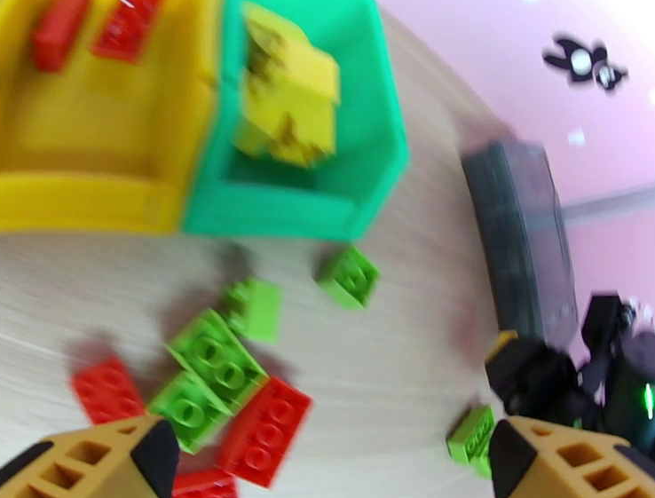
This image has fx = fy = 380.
the point at (412,142) depth (from camera): 353 millimetres.
farther object (the point at (65,308) | the point at (36,184)): The point at (65,308).
distant one of the point at (204,290), the point at (609,83): The point at (609,83).
est. distance the point at (412,142) to the point at (82,32): 308 millimetres.
distance the point at (36,184) to the point at (319,361): 204 millimetres.
depth reading for the point at (319,361): 246 millimetres.
the point at (82,32) depth estimate: 166 millimetres.
dist the point at (609,83) to the point at (65,308): 650 millimetres.
